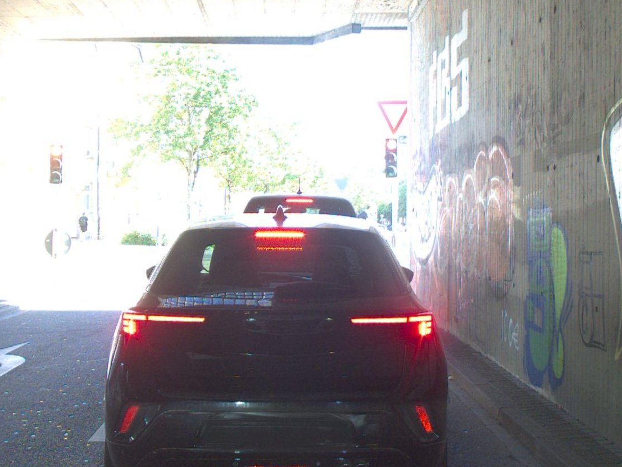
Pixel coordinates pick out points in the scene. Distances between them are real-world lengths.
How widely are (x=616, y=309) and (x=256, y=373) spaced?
2934 mm

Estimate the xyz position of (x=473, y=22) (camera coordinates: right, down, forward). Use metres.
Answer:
(1.90, -2.35, 10.55)

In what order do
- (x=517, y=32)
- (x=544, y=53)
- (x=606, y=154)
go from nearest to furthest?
(x=606, y=154)
(x=544, y=53)
(x=517, y=32)

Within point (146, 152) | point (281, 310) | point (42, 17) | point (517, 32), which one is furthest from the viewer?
point (146, 152)

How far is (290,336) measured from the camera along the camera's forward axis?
4.31 m

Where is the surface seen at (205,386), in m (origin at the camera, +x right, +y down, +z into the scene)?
(-0.49, 0.68, 4.25)

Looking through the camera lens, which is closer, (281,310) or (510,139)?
(281,310)

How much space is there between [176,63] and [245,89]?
16.3 feet

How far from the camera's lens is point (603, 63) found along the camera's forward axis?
20.6ft

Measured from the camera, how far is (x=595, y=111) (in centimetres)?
647

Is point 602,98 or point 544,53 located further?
point 544,53

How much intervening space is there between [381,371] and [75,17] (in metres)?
12.7

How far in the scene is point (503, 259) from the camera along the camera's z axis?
9.24m

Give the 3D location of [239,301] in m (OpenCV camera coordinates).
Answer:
(-0.35, 0.31, 4.42)

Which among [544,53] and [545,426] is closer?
[545,426]

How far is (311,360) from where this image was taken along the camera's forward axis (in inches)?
169

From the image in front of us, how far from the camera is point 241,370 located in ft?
13.9

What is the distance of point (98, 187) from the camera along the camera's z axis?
60.5 metres

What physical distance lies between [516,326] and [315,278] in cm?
472

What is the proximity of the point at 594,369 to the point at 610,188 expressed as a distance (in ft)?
4.11

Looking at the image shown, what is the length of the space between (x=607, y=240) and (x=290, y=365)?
2919 mm

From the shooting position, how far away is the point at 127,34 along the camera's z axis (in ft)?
55.5

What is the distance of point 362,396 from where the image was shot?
4.26 metres
